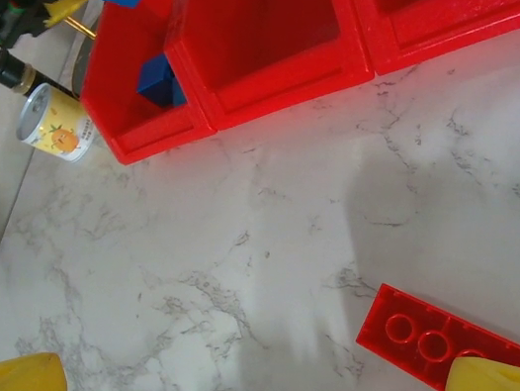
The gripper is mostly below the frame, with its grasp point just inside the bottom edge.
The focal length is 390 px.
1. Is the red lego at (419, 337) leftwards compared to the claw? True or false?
false
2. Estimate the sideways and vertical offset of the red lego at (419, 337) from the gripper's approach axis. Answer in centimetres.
7.3 to the right and 4.6 down
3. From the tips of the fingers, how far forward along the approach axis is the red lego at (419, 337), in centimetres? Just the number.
6.9
